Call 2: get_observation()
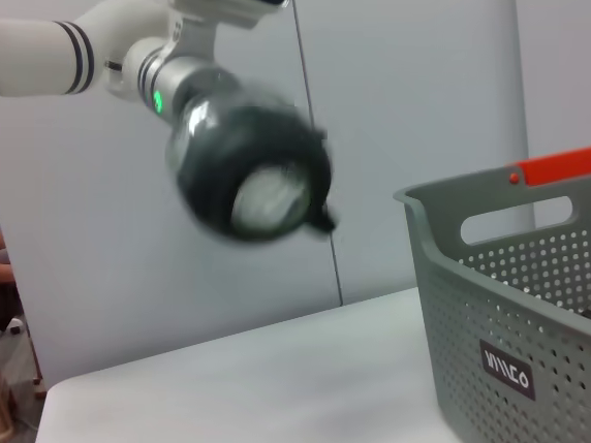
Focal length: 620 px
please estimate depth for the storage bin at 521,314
34.6 cm
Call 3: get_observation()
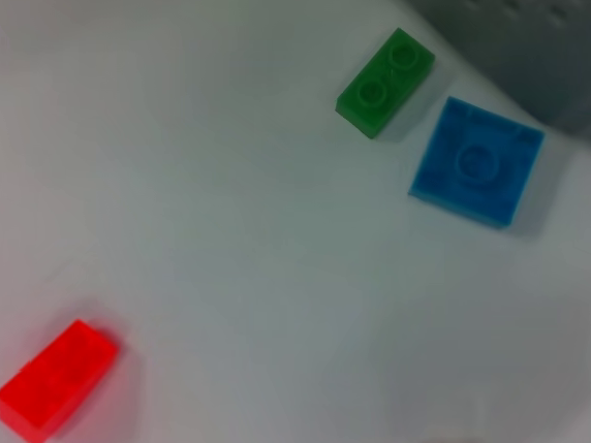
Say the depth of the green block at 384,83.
20.3 cm
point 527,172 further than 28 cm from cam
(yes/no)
no
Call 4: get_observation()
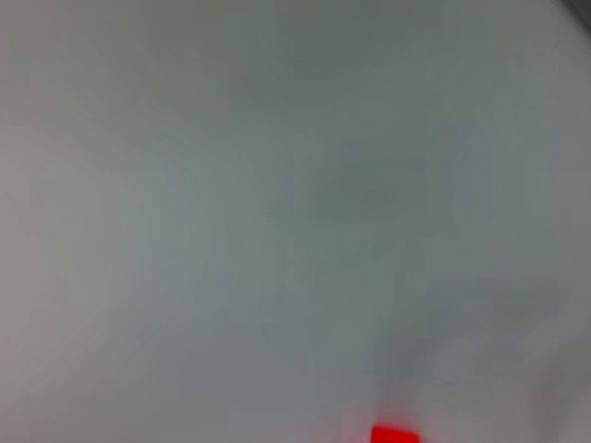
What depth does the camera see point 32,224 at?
23.3 cm
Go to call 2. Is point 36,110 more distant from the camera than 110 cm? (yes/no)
no
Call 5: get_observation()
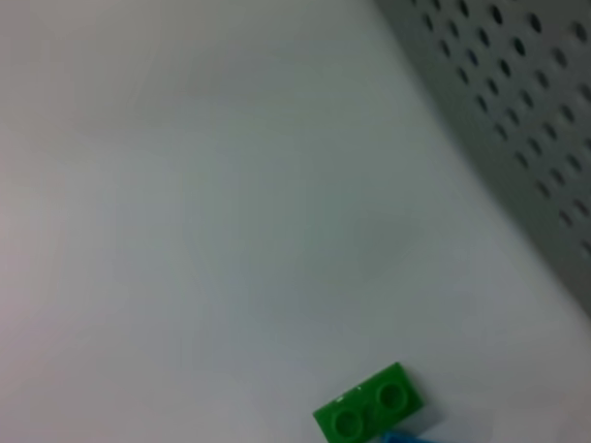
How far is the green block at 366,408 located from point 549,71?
11.4 cm
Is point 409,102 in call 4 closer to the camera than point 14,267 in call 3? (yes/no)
no
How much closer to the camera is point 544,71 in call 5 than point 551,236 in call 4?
7.2 cm
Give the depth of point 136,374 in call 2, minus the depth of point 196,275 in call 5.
51.0 cm
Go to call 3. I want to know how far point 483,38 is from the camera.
18.6 cm
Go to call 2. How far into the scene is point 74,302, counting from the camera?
77.3 cm
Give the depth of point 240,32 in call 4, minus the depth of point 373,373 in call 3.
4.5 cm
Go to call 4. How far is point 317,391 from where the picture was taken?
21.6 cm
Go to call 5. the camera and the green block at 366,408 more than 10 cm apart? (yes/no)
yes
